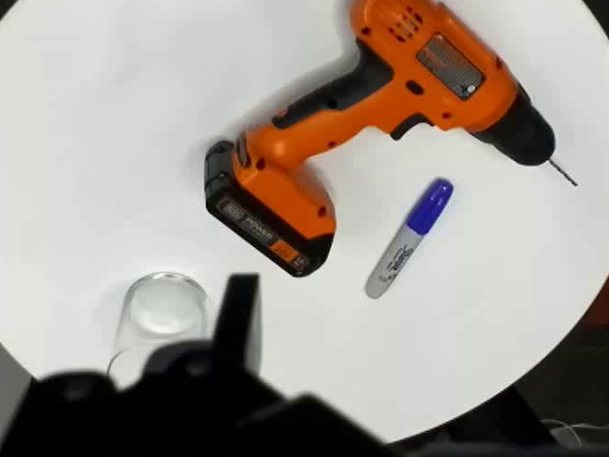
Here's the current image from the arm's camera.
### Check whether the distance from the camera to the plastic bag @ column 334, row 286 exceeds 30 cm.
I'd need a view that shows the plastic bag, and this one doesn't.

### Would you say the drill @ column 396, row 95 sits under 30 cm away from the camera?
No

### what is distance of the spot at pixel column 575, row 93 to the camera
Around 53.5 cm.

